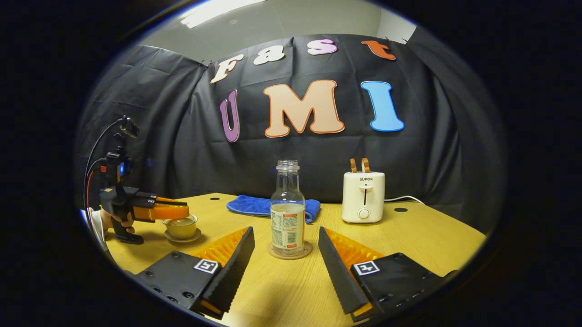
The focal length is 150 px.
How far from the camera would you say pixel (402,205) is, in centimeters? 44.2 cm
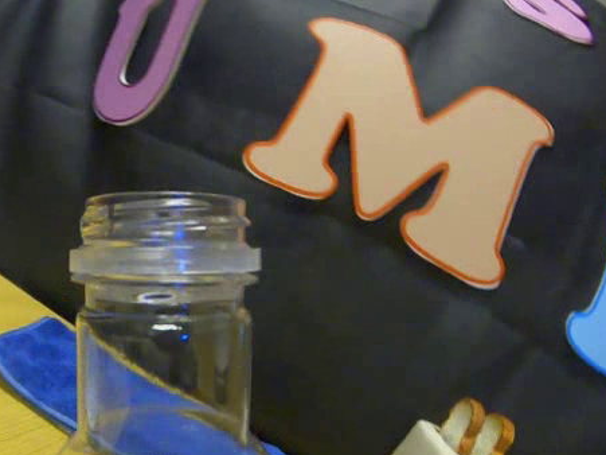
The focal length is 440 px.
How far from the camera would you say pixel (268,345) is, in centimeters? 53.6 cm
